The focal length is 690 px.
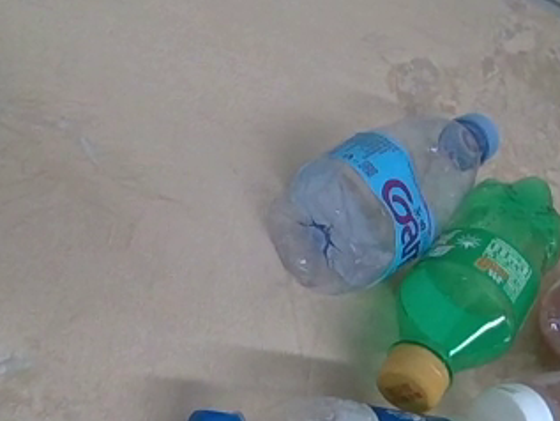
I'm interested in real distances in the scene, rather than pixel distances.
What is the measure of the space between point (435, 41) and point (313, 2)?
10.6 cm

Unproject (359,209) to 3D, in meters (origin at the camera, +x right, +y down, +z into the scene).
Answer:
(0.036, 0.000, 0.323)

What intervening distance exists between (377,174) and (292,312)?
0.08 metres

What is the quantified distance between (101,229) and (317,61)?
0.19 meters

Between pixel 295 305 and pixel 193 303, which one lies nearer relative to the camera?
pixel 193 303

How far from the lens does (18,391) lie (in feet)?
0.84

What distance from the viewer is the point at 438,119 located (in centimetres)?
39.8

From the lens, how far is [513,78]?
540mm

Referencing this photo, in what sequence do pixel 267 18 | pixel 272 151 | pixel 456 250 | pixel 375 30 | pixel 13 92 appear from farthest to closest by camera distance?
1. pixel 375 30
2. pixel 267 18
3. pixel 272 151
4. pixel 456 250
5. pixel 13 92

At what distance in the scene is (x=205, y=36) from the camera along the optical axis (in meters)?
0.39

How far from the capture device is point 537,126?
0.53m

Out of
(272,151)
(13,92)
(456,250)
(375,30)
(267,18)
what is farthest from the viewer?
(375,30)

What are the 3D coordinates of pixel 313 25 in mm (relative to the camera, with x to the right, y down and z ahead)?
(20, -115, 439)

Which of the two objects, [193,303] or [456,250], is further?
[456,250]

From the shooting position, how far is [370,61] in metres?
0.46

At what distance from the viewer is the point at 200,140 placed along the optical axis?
35.4cm

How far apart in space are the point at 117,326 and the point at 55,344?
0.03m

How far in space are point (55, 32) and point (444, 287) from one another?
0.23 metres

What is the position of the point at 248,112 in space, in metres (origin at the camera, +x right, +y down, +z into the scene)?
(-0.018, -0.053, 0.380)

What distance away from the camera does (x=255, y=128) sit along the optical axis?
1.241ft

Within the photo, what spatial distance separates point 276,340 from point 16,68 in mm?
176

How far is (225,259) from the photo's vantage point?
0.33 m

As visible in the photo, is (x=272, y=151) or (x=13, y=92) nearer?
(x=13, y=92)
